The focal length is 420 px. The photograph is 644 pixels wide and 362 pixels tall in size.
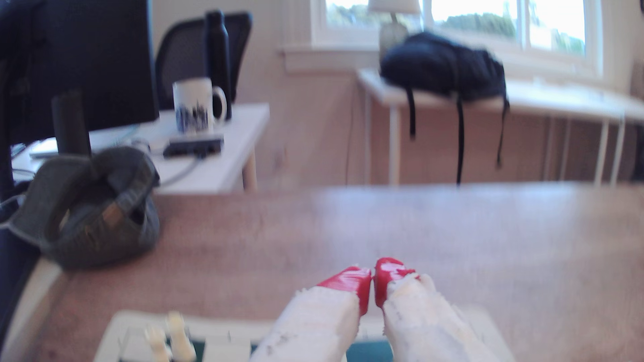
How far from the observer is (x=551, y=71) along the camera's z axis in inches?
70.11

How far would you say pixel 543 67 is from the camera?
5.844 ft
